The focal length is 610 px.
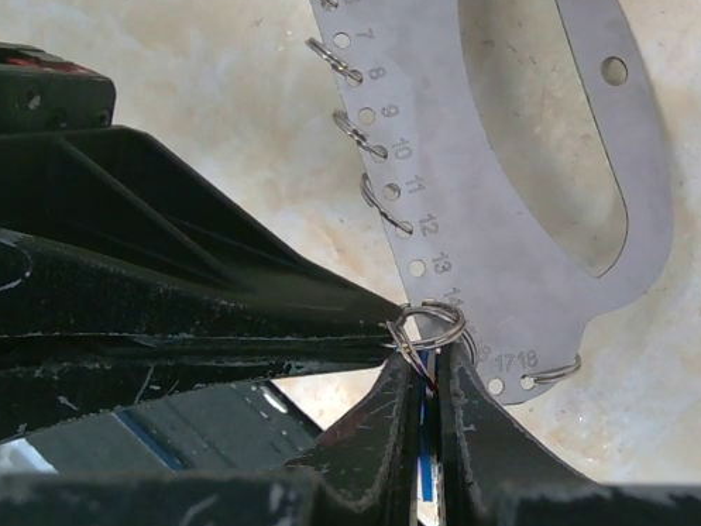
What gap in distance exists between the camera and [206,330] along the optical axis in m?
0.12

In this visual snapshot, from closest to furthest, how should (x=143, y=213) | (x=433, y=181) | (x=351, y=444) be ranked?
(x=351, y=444)
(x=143, y=213)
(x=433, y=181)

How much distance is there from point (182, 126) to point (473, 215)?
12.6 centimetres

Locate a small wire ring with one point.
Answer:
(430, 325)

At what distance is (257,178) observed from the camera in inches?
9.04

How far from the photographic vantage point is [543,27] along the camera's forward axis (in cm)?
17.3

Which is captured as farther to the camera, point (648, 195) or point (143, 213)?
point (648, 195)

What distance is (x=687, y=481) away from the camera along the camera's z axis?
18.2cm

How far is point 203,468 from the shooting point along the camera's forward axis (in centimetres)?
27.4

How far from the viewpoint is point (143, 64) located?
0.791 ft

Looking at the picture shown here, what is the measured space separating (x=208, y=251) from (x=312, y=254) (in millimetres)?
87

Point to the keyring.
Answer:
(378, 150)

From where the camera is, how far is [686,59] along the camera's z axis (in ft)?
0.52

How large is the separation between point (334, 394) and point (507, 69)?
0.438 feet

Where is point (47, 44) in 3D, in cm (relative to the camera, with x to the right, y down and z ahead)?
(-11.6, -8.5, 25.9)

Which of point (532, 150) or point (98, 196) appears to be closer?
point (98, 196)

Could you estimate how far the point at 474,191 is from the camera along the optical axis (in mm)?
165

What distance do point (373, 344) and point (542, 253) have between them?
6.5 cm

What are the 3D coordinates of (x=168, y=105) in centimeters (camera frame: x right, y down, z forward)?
(-6.6, -5.9, 24.0)
